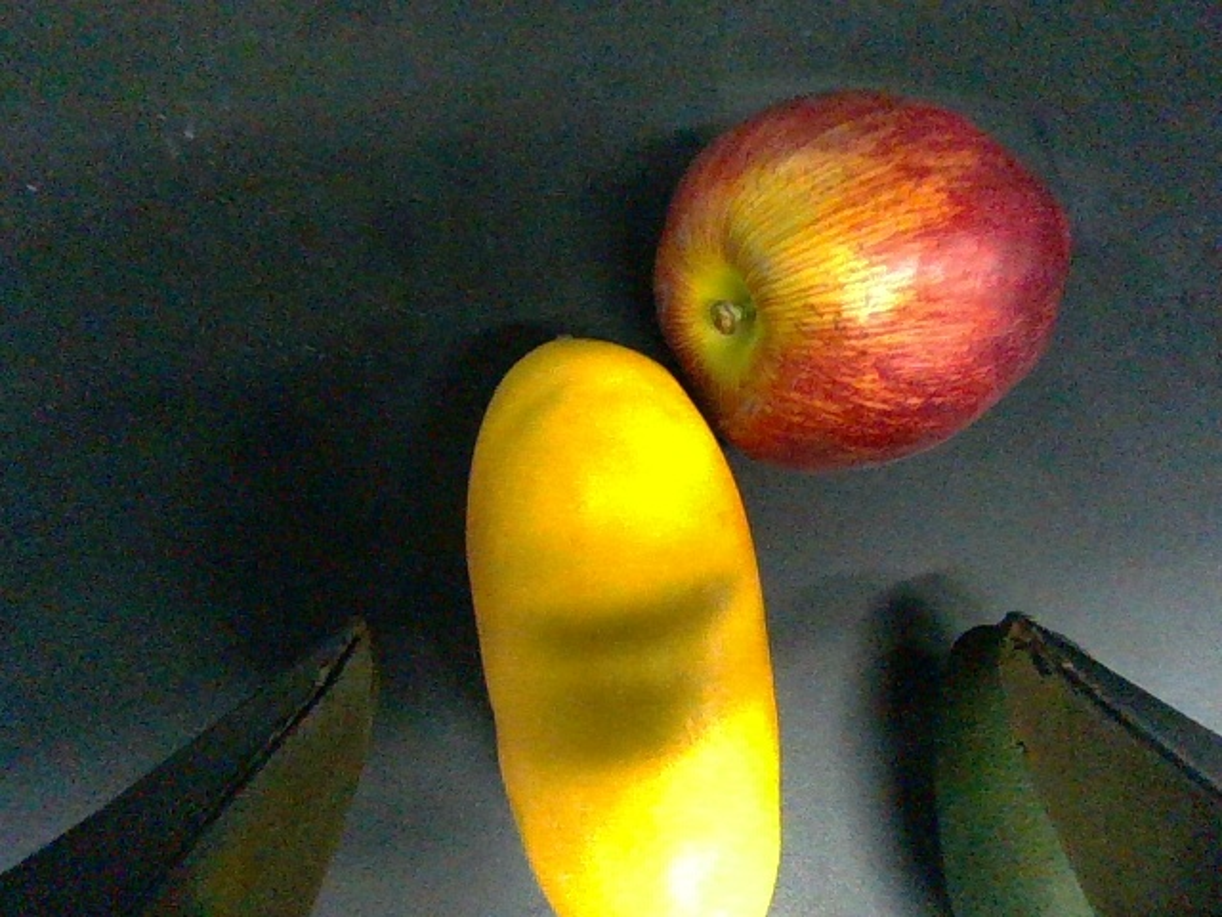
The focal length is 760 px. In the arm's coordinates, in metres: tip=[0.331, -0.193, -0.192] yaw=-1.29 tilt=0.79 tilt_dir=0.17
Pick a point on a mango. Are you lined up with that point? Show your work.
Mango: pixel (621, 633)
Where the gripper would land if it went straight down: (647, 642)
Gap right in the image ≈ -0.005 m
Gap up in the image ≈ 0.001 m
Image right, in the arm's axes = (cos(yaw), sin(yaw)) = (cos(-1.29), sin(-1.29)) = (0.277, -0.961)
Image up, in the arm's axes = (-sin(yaw), cos(yaw)) = (0.961, 0.277)
Move = gap right × image right + gap up × image up = -0.005 × (0.277, -0.961) + 0.001 × (0.961, 0.277) = (0.000, 0.005) m
Goal = tip + move = (0.331, -0.193) + (0.000, 0.005) = (0.331, -0.188) m
Length of the move = √(0.000² + 0.005²) = 0.005 m
Lined up (within 0.02 m)? 0.005 < 0.02, so yes
